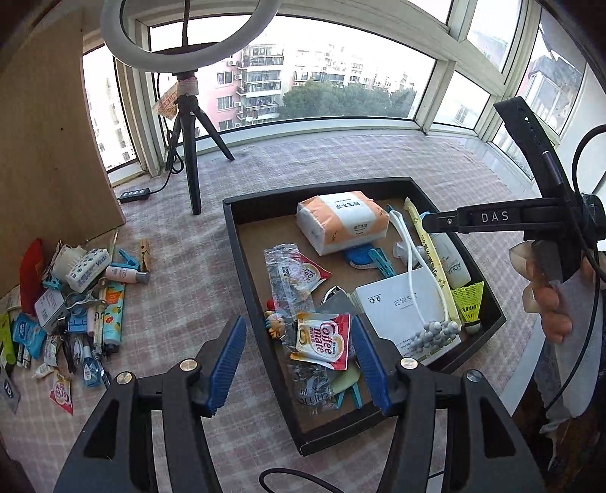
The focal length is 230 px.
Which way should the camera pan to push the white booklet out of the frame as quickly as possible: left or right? Left.
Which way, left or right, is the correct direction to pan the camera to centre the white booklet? Right.
